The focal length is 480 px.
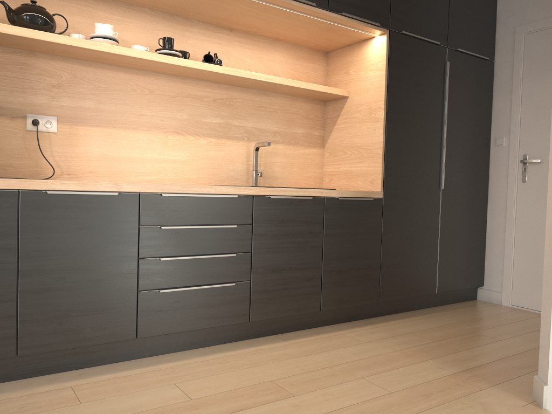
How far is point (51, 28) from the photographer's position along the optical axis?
2.33 m

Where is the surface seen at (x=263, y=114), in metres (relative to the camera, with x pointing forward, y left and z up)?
(3.29, 0.09, 0.64)

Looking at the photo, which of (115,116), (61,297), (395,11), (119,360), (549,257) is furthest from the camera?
(395,11)

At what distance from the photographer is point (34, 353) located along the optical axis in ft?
6.58

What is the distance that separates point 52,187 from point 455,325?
8.22ft

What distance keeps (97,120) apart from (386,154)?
5.86ft

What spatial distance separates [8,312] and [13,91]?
1.16 meters

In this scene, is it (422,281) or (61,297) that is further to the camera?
(422,281)

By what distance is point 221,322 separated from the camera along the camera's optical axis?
250 centimetres

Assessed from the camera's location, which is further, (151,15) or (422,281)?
(422,281)

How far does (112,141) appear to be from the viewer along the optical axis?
8.94 feet

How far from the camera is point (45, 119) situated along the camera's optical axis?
252 centimetres

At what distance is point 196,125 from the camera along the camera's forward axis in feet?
9.88

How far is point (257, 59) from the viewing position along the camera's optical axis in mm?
3239

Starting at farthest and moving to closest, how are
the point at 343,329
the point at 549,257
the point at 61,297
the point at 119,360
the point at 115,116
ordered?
the point at 343,329 → the point at 115,116 → the point at 119,360 → the point at 61,297 → the point at 549,257

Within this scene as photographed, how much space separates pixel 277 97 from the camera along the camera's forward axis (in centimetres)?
335

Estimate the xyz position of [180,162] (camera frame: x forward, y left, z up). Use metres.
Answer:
(2.96, 0.59, 0.28)

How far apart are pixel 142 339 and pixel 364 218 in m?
1.53

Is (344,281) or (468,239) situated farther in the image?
(468,239)

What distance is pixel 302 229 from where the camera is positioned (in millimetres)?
2776

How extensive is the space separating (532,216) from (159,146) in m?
2.71

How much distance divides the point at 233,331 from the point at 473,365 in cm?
123

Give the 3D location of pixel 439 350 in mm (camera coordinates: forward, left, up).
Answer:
(2577, -882, -775)
